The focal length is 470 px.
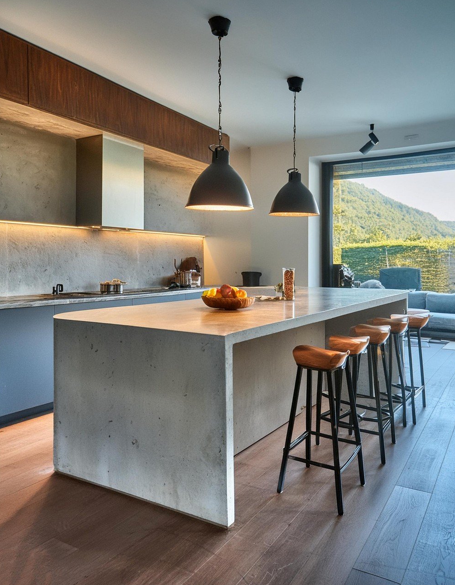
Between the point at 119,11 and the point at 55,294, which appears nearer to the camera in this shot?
the point at 119,11

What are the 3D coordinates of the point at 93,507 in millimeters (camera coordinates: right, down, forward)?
(-611, 982, 2168)

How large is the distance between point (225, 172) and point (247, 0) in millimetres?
1126

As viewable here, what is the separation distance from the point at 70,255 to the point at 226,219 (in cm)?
286

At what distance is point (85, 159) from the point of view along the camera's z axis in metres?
4.65

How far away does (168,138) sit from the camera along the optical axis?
5.06 meters

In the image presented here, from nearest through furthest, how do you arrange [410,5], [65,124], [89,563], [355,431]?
1. [89,563]
2. [355,431]
3. [410,5]
4. [65,124]

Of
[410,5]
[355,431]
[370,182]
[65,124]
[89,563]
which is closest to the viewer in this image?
[89,563]

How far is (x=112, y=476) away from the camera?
2.31 metres

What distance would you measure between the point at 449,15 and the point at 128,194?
311 cm

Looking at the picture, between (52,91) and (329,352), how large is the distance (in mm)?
3019

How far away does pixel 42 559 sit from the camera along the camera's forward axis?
178 cm

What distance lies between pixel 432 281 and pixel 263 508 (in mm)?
5524

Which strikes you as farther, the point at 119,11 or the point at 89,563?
the point at 119,11

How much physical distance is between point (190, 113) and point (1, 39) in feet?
7.63

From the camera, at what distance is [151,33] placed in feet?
11.4

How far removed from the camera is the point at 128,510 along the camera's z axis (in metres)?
2.14

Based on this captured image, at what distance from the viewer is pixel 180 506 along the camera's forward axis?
2087 mm

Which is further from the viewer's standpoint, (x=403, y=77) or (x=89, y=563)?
(x=403, y=77)

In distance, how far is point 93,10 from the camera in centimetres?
314

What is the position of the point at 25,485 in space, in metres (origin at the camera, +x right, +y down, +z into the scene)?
(-1.02, 0.98, 2.40)

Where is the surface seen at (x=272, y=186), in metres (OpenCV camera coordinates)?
(0.65, -1.53, 6.81)

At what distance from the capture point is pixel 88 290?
5005 millimetres
